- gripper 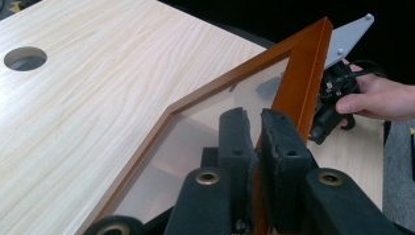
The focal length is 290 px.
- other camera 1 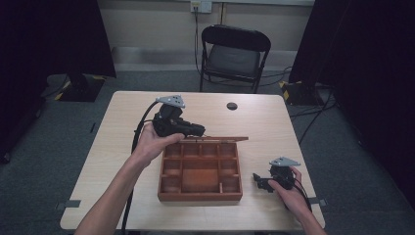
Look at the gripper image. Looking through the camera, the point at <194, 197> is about 6.6 cm away.
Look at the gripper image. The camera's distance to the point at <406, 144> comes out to 148.1 cm.
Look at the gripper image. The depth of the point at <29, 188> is 30.1 cm.
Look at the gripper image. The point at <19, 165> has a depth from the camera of 31.3 cm.
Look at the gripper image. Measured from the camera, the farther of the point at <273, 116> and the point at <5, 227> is the point at <5, 227>.
